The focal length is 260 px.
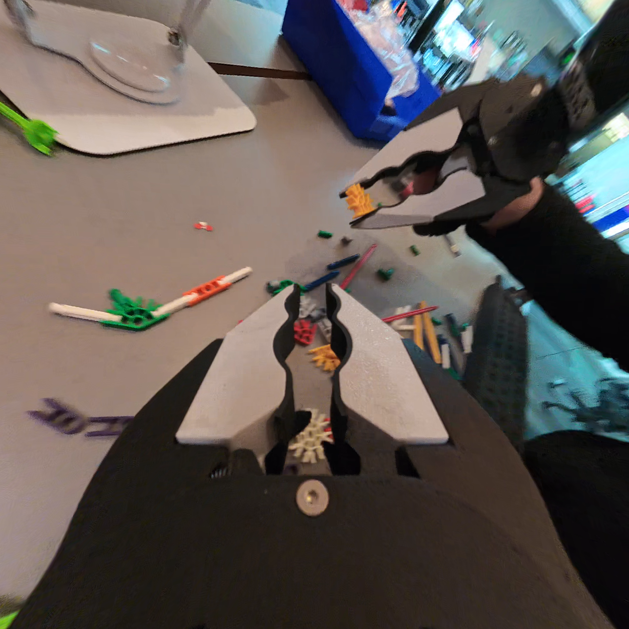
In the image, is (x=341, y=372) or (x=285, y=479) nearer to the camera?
(x=285, y=479)

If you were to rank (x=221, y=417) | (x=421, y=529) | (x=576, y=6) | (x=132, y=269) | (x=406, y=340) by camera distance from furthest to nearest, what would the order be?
(x=576, y=6)
(x=132, y=269)
(x=406, y=340)
(x=221, y=417)
(x=421, y=529)

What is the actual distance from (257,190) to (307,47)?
1.282 ft

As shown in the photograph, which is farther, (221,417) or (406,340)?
(406,340)

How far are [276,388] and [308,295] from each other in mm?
195

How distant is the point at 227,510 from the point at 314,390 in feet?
0.59

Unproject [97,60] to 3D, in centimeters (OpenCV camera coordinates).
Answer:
(-19.5, -22.8, 23.7)

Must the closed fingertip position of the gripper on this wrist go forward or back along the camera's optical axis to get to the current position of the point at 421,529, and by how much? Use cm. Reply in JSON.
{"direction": "back", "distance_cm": 10.7}

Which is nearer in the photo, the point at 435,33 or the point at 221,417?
the point at 221,417

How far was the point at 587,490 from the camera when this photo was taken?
23.4 cm

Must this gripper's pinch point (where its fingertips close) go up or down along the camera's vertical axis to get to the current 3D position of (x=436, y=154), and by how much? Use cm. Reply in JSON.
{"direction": "up", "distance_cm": 10.7}

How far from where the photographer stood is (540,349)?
2886 millimetres

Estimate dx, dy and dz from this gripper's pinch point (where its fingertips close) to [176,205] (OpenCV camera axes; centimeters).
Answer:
(-12.1, -8.0, 7.9)

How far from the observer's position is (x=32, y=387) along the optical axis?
0.463 ft

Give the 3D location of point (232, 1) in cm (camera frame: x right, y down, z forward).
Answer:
(-14.1, -53.7, 45.2)

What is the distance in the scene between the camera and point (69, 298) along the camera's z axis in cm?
16.5

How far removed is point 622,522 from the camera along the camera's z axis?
0.664 feet

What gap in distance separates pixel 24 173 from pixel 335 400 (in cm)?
26.1

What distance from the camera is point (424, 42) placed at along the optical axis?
1.17m

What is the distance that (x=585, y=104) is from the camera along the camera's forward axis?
0.16 m

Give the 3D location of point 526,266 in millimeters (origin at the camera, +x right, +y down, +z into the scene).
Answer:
(242, -54, 301)

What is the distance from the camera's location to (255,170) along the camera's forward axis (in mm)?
304

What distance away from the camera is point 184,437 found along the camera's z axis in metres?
0.06

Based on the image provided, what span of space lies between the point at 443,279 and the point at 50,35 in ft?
1.68

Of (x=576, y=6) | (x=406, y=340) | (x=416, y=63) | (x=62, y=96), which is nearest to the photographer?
(x=406, y=340)

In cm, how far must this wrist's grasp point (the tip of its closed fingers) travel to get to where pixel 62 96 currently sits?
26.8

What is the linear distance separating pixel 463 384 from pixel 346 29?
0.56m
